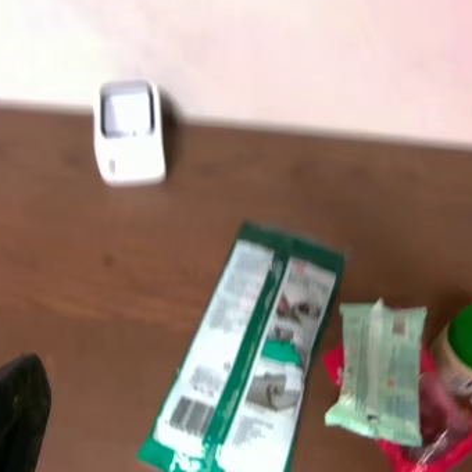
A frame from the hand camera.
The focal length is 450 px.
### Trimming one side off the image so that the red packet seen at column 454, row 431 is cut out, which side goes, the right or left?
Right

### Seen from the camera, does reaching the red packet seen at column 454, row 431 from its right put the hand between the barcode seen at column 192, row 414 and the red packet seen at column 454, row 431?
No

